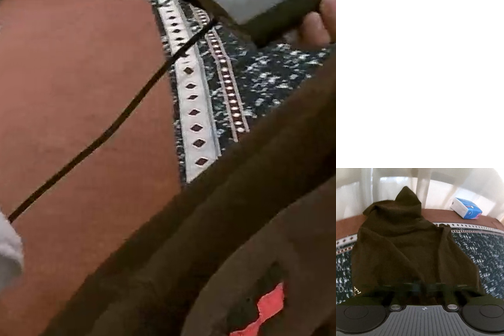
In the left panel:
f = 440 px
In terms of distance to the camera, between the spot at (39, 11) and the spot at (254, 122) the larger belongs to the spot at (39, 11).
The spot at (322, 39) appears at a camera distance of 20.7 centimeters.
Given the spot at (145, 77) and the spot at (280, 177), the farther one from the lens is the spot at (145, 77).
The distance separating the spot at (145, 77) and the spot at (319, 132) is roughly 20.4 centimeters.
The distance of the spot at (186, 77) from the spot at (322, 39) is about 22.5 centimeters.
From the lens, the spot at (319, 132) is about 29.1 centimeters away.
